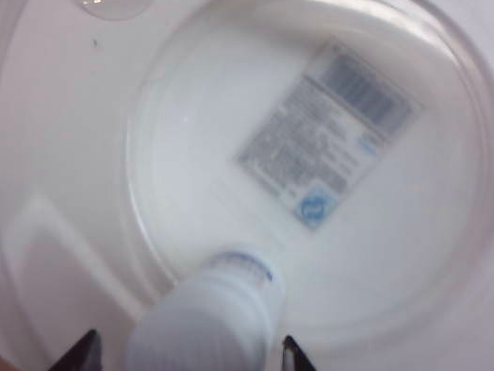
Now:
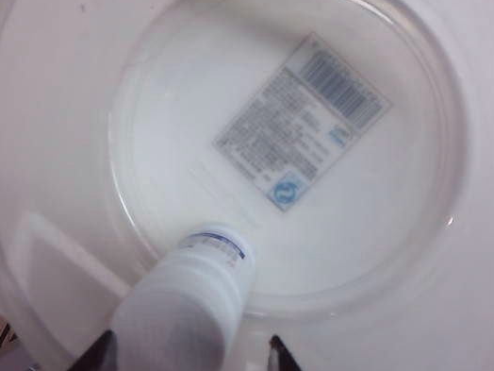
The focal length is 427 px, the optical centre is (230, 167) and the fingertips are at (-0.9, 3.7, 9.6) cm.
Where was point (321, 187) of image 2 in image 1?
[353, 201]
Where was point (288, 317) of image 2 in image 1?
[322, 348]
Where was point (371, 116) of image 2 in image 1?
[403, 121]
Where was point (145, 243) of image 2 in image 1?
[163, 265]
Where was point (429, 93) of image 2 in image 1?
[465, 96]
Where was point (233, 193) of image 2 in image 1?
[257, 212]
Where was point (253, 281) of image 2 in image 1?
[282, 309]
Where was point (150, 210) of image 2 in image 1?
[169, 231]
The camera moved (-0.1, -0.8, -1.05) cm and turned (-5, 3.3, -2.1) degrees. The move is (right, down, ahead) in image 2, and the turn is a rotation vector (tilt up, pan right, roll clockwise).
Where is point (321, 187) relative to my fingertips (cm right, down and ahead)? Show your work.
In image 1: (353, 201)
Lens distortion: small
With the camera's turn undone = (353, 201) rotated by (5, -3.3, 2.1) degrees = (326, 167)
Parallax in y = 167 - 187 = -20 px
Pixels from centre = 167 - 167 = 0 px
Depth = (focal length · move down - pixels from centre · move ahead) / parallax = (427 · (-0.8) - 0 · (-1.05)) / (-20) = (-341.6 - 0) / (-20) = -341.6 / (-20) = 17.1 cm
Right of the camera = (x - centre x) · depth / focal length = (321 - 230) · 17.1 / 427 = 3.6 cm
Down from the camera = (y - centre y) · depth / focal length = (187 - 167) · 17.1 / 427 = 0.8 cm
Offset = (right, down, depth) - fingertips = (3.6, 0.8, 17.1) - (-0.9, 3.7, 9.6) = (4.5, -2.9, 7.5) cm
If I closed now, would that point be between the fingertips? no
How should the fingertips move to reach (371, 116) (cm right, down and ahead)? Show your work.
In image 1: (403, 121)
Lens distortion: small
With the camera's turn undone = (403, 121) rotated by (5, -3.3, 2.1) degrees = (379, 90)
Parallax in y = 90 - 116 = -26 px
Pixels from centre = 90 - 167 = -77 px
Depth = (focal length · move down - pixels from centre · move ahead) / parallax = (427 · (-0.8) - (-77) · (-1.05)) / (-26) = (-341.6 - 80.85) / (-26) = -422.45 / (-26) = 16.2 cm
Right of the camera = (x - centre x) · depth / focal length = (371 - 230) · 16.2 / 427 = 5.3 cm
Down from the camera = (y - centre y) · depth / focal length = (116 - 167) · 16.2 / 427 = -1.9 cm
Offset = (right, down, depth) - fingertips = (5.3, -1.9, 16.2) - (-0.9, 3.7, 9.6) = (6.2, -5.6, 6.6) cm
If I closed now, would that point be between the fingertips? no
